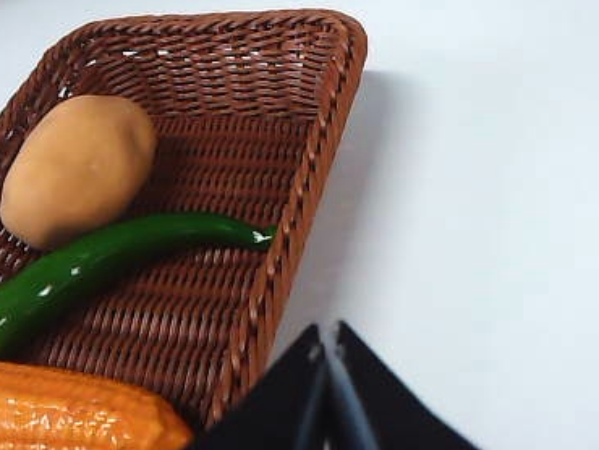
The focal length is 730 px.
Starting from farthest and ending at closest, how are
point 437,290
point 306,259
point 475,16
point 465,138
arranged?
point 475,16 → point 465,138 → point 306,259 → point 437,290

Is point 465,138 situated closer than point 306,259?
No

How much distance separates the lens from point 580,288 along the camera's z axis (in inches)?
12.82

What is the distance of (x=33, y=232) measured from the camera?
35.3 cm

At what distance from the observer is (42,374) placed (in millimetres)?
297

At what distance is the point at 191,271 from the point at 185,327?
33 millimetres

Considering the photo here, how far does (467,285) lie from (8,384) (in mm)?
201

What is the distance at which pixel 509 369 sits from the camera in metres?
0.310

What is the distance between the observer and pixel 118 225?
0.358 metres

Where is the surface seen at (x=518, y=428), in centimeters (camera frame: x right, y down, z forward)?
(8.8, 8.2, 29.3)

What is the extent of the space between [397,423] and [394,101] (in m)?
0.363

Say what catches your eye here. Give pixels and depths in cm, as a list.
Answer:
- cucumber (81, 277): 34.8 cm
- basket (313, 148): 33.0 cm
- corn (16, 420): 28.3 cm
- potato (76, 165): 34.8 cm

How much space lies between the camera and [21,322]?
1.120ft

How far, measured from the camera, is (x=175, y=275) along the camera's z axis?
0.366 m

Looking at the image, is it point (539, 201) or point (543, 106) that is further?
point (543, 106)

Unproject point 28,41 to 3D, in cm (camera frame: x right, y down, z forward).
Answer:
(-21.5, -14.7, 58.8)

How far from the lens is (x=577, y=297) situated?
32.3cm

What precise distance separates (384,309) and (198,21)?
0.657ft
